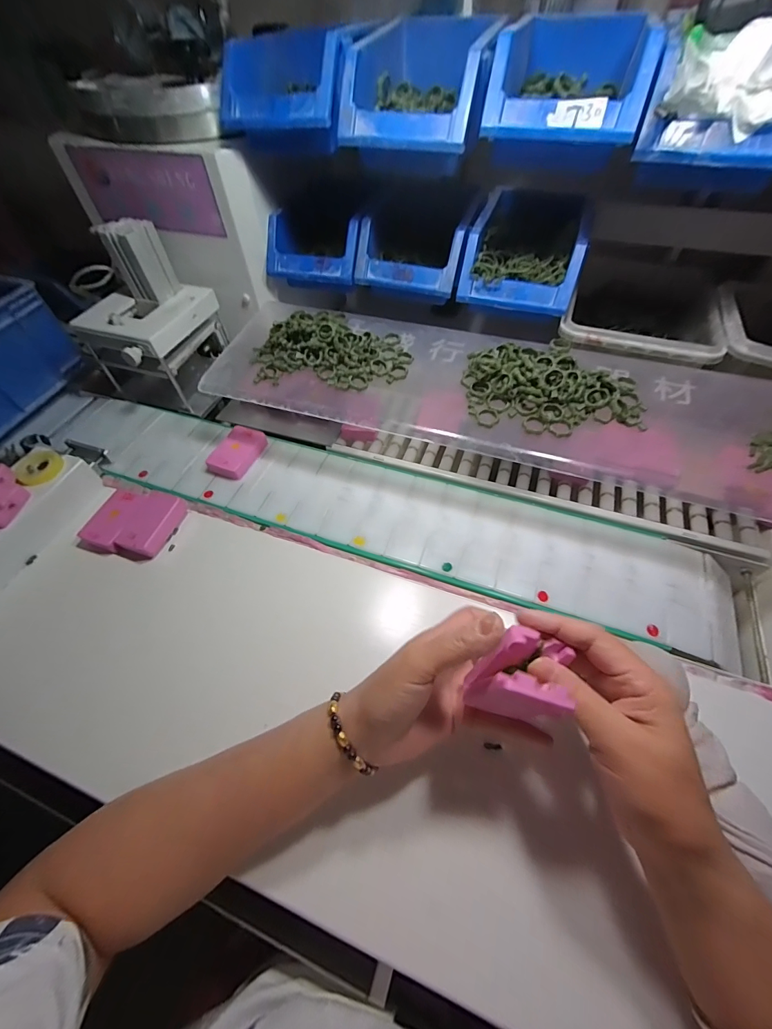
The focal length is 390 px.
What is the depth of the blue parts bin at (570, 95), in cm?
34.8
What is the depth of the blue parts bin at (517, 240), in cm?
46.5
